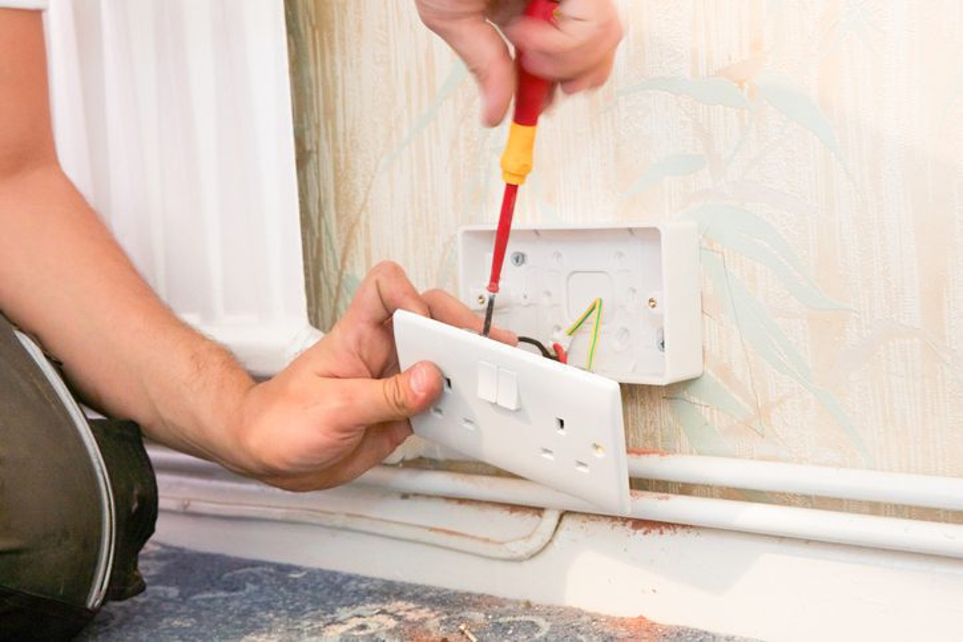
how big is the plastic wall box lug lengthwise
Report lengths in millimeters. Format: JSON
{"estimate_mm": 150}
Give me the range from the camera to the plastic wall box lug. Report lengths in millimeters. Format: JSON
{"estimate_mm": 1024}
